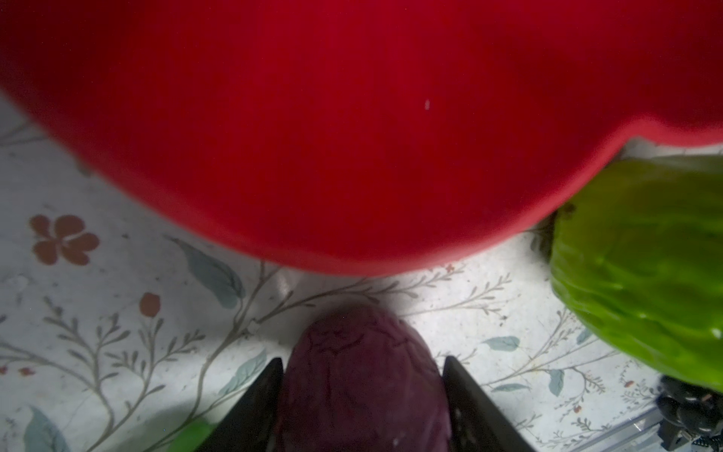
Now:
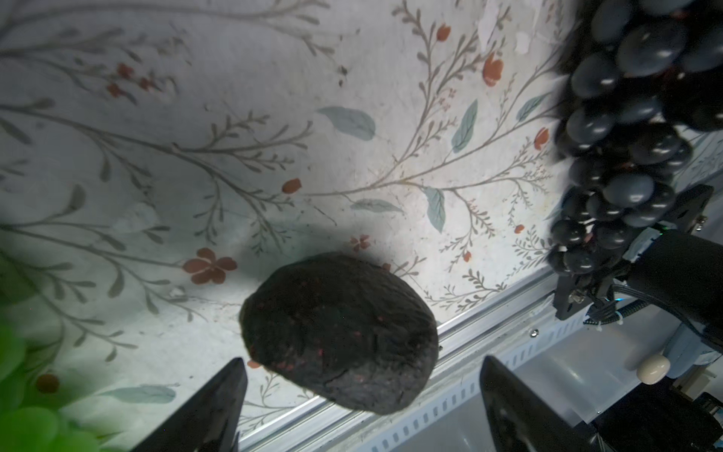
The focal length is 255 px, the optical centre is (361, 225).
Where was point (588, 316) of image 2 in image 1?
[697, 441]
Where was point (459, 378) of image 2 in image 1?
out of view
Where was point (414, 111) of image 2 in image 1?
[550, 327]
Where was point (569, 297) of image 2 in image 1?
[678, 433]
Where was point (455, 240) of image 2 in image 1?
[569, 399]
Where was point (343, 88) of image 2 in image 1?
[502, 327]
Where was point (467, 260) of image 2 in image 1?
[576, 411]
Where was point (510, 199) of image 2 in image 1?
[623, 365]
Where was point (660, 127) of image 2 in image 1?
out of view
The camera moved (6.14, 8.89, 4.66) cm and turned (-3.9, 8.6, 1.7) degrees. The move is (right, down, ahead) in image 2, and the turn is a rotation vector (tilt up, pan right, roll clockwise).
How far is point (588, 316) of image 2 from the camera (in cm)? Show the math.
In image 1: (697, 441)
Lens distortion: small, but non-square pixels can throw off triangulation
Depth ~ 29.2 cm
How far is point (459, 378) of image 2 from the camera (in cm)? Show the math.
In image 1: out of view, so can't triangulate
Depth ~ 23.8 cm
